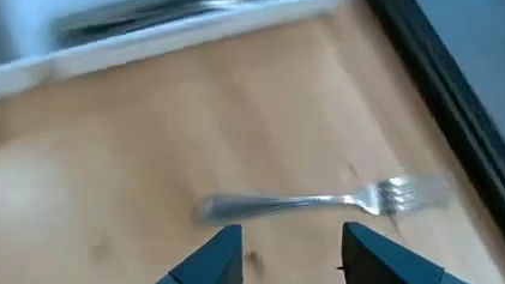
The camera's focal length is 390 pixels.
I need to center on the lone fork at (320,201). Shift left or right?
right
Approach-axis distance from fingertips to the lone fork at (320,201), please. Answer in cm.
17.6
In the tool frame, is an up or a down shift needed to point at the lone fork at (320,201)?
down
